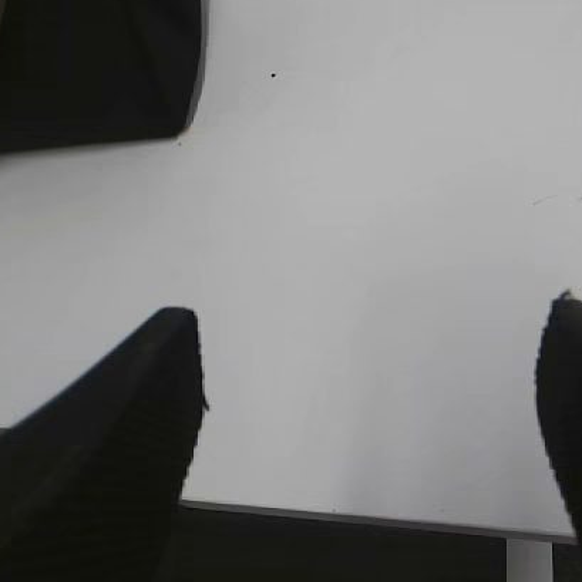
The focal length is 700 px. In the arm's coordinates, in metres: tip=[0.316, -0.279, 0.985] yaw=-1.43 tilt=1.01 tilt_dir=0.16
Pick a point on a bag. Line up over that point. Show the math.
Bag: pixel (78, 14)
Spot straight below the gripper: (385, 556)
Error right in the picture ≈ -0.156 m
Error up in the picture ≈ 0.255 m
Picture right, in the arm's axes = (cos(yaw), sin(yaw)) = (cos(-1.43), sin(-1.43)) = (0.140, -0.990)
Picture up, in the arm's axes = (-sin(yaw), cos(yaw)) = (0.990, 0.140)
Move = error right × picture right + error up × picture up = -0.156 × (0.140, -0.990) + 0.255 × (0.990, 0.140) = (0.231, 0.190) m
Goal = tip + move = (0.316, -0.279) + (0.231, 0.190) = (0.547, -0.089) m
Length of the move = √(0.231² + 0.190²) = 0.299 m
Lined up before moving (within 0.02 m)? 0.299 ≥ 0.02, so no
